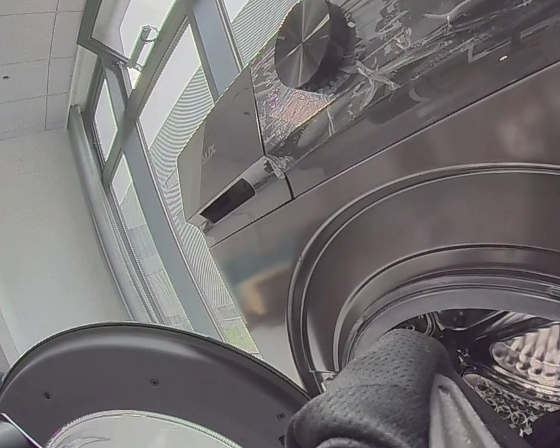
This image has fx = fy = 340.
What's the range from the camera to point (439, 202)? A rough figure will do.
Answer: About 18 centimetres.
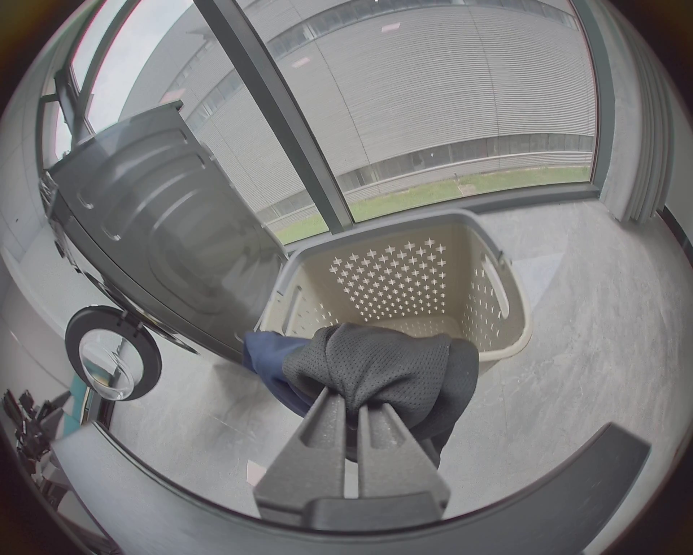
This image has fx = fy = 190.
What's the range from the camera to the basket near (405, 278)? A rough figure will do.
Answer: About 43 centimetres.
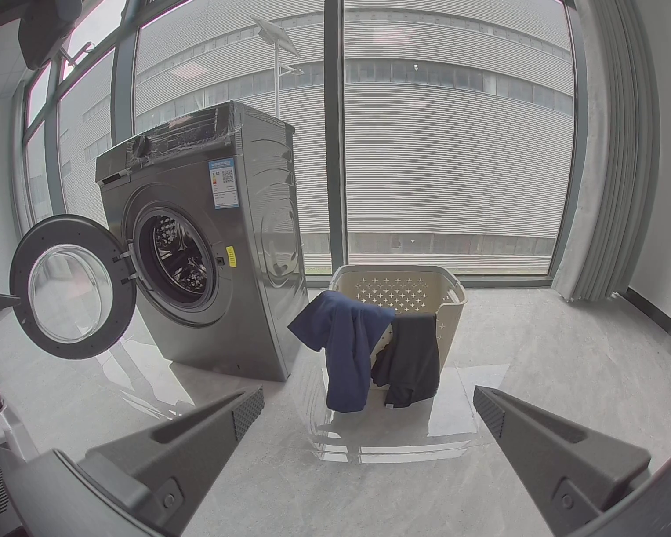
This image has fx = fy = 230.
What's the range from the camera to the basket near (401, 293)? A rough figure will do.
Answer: About 79 centimetres.
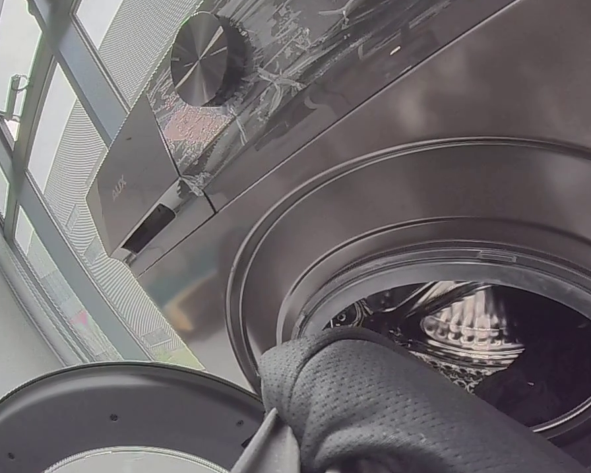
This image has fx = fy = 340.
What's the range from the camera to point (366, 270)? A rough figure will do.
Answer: About 23 centimetres.
